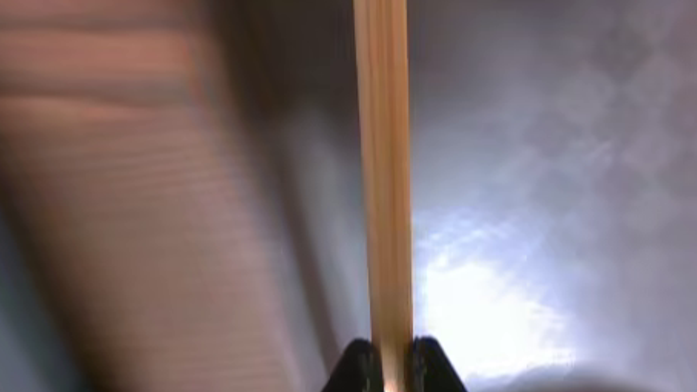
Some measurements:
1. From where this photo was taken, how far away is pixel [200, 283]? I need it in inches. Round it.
Somewhere near 6 in.
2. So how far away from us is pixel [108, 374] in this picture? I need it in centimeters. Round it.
Pixel [108, 374] sits about 18 cm away.
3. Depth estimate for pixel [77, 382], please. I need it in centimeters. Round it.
16 cm.
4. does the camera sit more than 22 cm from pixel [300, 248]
no
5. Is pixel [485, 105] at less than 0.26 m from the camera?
yes
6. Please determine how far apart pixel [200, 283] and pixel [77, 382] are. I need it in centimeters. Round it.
Somewhere around 5 cm.
